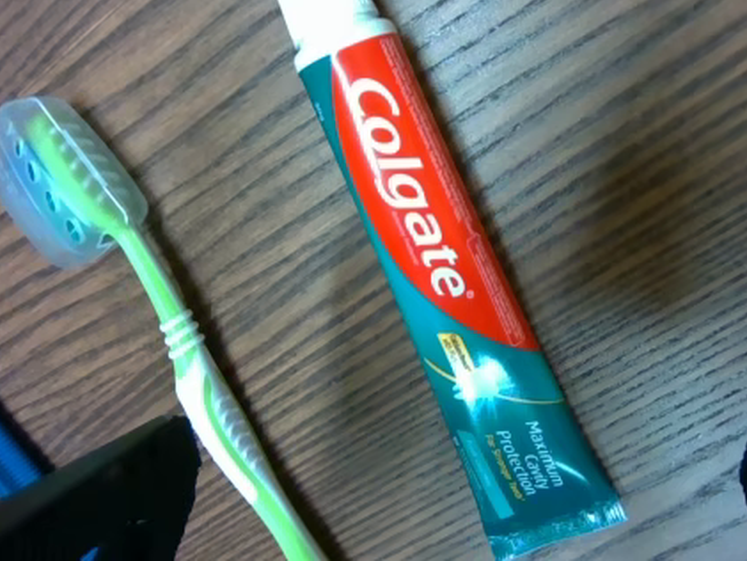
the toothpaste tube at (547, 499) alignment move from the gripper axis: 20 mm to the right and 40 mm down
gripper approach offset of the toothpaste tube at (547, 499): 25 mm
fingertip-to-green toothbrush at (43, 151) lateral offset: 93 mm to the left
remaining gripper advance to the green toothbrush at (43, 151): 51 mm
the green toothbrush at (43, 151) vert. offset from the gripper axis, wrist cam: 36 mm up
